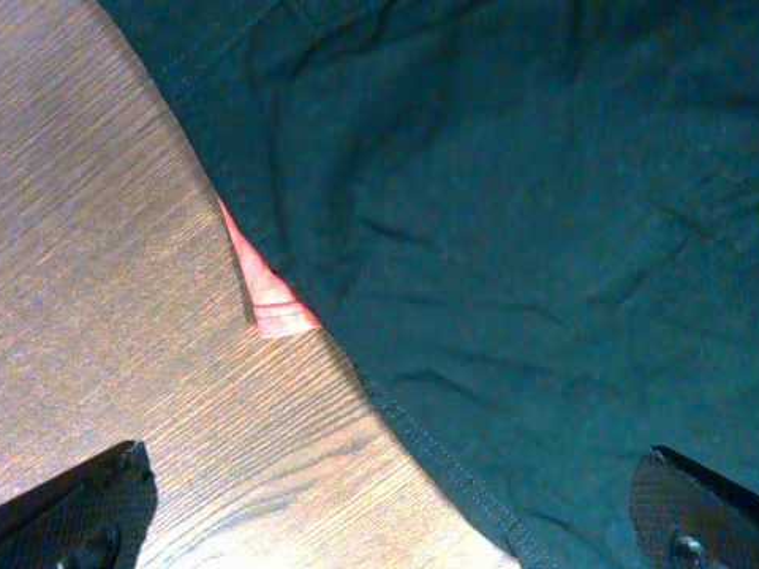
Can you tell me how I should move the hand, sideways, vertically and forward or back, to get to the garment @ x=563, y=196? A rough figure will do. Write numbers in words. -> right by eight centimetres, up by one centimetre, forward by sixteen centimetres
